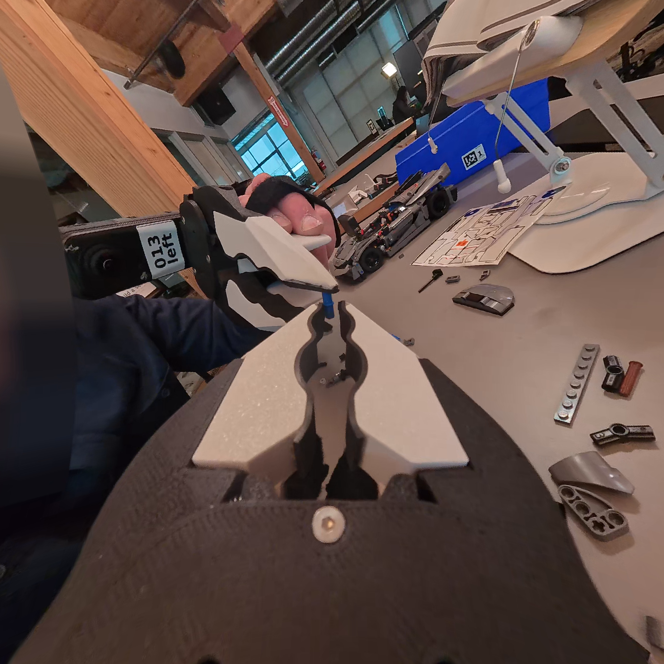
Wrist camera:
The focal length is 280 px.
1. In this picture, how far from the camera is point (x=652, y=436)? Answer in a sentence.
The image puts point (x=652, y=436) at a depth of 13.9 cm.
2. In this picture, how far from the camera is point (x=376, y=140)? Answer in a sentence.
The image puts point (x=376, y=140) at a depth of 198.2 cm.
3. In this picture, how far from the camera is point (x=432, y=73)? Answer in a sentence.
The image puts point (x=432, y=73) at a depth of 32.1 cm.
